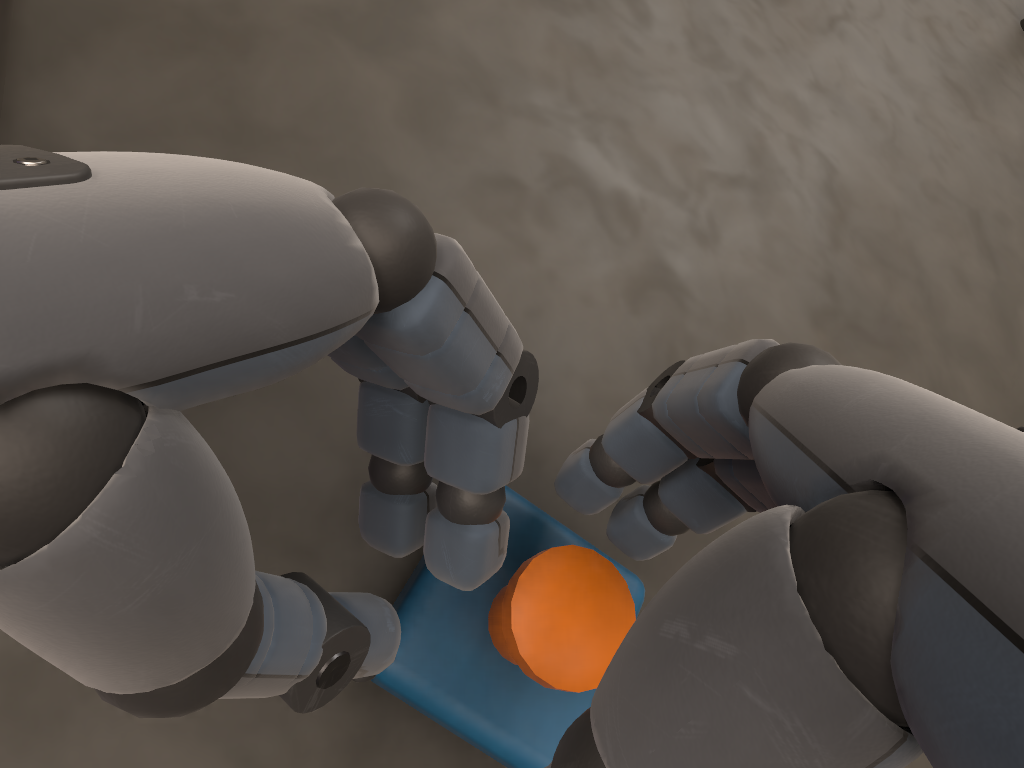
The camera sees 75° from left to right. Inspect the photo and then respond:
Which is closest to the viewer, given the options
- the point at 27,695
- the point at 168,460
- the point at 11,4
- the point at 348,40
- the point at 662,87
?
the point at 168,460

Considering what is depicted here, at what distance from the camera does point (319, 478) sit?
19.4cm

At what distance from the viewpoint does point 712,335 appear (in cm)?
27.1

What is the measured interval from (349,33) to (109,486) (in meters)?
0.244

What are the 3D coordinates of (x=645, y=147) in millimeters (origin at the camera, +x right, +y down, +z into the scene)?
(60, -105, 297)

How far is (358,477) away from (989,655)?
17.0 cm

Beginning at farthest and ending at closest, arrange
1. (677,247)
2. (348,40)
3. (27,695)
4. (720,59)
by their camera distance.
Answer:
(720,59) → (677,247) → (348,40) → (27,695)

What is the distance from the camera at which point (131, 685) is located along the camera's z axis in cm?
8.0

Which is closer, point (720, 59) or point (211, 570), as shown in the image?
point (211, 570)

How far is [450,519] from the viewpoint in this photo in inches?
5.34

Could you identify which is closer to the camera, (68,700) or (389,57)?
(68,700)

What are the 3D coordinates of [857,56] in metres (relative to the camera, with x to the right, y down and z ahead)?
(0.205, -0.194, 0.395)

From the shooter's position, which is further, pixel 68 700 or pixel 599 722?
pixel 68 700

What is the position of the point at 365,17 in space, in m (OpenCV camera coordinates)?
(-0.058, -0.145, 0.264)

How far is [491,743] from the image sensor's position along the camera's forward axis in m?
0.166

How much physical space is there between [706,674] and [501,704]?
0.115m

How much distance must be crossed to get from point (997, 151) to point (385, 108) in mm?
389

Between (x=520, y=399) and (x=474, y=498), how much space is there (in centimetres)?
2.2

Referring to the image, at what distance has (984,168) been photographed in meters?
0.402

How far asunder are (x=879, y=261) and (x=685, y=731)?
1.060ft

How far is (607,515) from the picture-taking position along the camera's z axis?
224 millimetres

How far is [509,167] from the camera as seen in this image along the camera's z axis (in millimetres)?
264

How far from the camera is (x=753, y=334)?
0.280 meters
